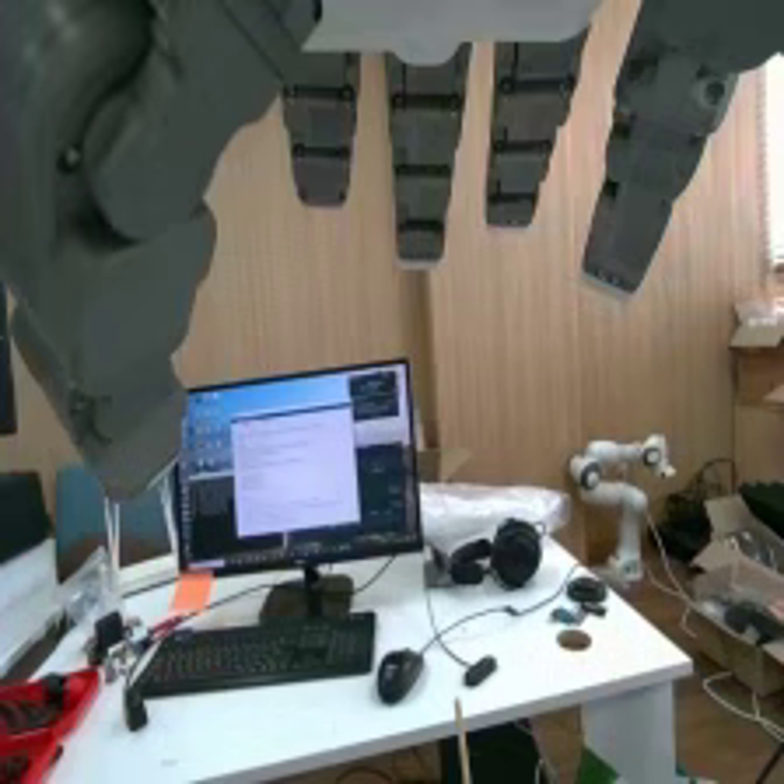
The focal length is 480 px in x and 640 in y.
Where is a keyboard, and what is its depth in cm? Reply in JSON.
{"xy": [302, 649], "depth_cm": 91.2}
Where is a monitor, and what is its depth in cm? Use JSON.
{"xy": [309, 470], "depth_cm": 107.3}
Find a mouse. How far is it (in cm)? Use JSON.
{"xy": [397, 673], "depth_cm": 78.8}
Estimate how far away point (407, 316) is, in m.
2.79
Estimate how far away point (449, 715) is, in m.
0.73
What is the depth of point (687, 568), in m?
2.71
